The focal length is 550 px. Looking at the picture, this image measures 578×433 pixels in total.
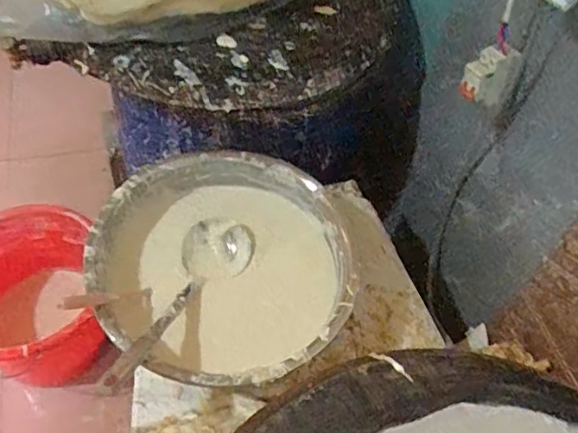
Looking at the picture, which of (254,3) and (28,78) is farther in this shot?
(28,78)

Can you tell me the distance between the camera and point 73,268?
4.698 feet

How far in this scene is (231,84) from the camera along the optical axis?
86.3 cm

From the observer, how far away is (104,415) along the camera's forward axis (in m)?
1.342

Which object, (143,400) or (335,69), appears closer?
(143,400)

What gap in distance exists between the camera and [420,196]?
3.723ft

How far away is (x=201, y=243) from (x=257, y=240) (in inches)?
3.63

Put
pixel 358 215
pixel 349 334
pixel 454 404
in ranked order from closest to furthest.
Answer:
pixel 454 404 < pixel 349 334 < pixel 358 215

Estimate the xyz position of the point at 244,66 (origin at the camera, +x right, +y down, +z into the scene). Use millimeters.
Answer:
(-71, -243, 888)

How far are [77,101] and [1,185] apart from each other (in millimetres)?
436

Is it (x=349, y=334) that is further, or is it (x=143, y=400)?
(x=349, y=334)

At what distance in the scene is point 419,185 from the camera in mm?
1128

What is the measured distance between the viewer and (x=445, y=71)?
99.4cm

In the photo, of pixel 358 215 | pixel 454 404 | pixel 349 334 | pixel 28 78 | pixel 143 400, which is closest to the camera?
pixel 454 404

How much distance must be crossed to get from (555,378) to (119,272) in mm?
663

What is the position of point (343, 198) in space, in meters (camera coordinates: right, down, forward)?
(0.103, -0.033, 1.034)

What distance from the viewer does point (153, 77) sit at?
2.830 ft

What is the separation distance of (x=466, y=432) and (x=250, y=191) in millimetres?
540

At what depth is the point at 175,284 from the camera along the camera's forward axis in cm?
85.5

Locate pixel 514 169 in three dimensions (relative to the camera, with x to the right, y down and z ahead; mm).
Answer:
(370, -77, 893)

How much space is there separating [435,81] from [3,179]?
1.467 meters

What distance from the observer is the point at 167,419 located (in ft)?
2.528

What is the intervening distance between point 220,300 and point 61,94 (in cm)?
106.7
